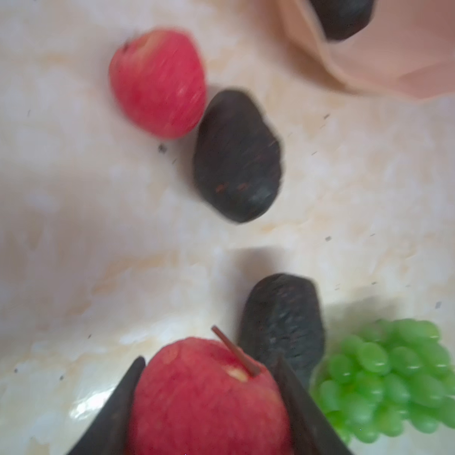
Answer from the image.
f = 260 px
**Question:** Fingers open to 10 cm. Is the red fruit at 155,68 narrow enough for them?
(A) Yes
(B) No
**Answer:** A

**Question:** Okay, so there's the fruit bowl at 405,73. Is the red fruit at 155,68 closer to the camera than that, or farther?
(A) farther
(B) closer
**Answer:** B

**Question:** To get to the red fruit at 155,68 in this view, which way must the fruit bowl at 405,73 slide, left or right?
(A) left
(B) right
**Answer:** A

